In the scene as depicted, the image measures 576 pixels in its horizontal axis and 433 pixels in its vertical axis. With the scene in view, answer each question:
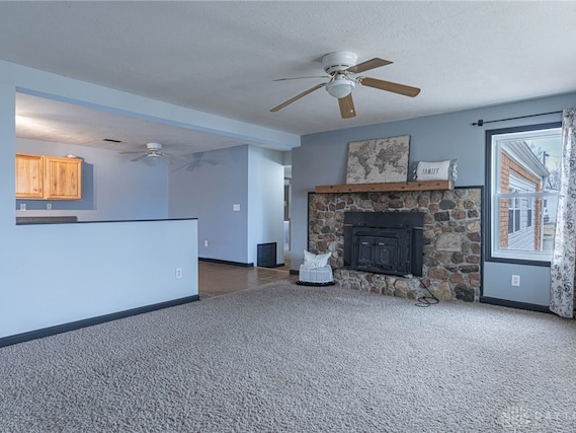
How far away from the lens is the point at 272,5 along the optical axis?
2152mm

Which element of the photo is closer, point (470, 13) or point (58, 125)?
point (470, 13)

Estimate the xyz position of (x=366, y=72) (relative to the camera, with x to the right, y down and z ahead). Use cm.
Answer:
(70, -128, 325)

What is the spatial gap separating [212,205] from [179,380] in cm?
524

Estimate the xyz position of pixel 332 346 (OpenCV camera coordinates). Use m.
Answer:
(0.36, 1.05, 2.97)

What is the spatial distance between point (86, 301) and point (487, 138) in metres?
4.66

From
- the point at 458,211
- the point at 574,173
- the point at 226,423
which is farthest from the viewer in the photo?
the point at 458,211

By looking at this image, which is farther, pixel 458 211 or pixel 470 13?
pixel 458 211

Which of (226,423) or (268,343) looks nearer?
(226,423)

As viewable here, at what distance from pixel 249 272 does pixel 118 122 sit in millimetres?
3100

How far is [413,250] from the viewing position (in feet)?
15.6

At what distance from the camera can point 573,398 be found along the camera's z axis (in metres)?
2.18

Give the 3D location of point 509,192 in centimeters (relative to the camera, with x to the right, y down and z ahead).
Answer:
(261, -29, 430)

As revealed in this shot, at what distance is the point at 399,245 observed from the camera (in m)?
4.83

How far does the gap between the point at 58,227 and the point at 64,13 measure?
1.81 meters

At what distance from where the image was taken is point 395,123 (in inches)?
197

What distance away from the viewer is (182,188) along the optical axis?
7953 millimetres

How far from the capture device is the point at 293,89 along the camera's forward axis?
3.67 m

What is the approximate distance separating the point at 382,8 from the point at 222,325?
2.89 m

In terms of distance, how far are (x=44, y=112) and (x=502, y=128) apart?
5.42 meters

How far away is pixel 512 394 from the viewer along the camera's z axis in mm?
2213

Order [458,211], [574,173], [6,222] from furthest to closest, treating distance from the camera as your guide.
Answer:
[458,211] > [574,173] > [6,222]

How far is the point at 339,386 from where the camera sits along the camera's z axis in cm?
230
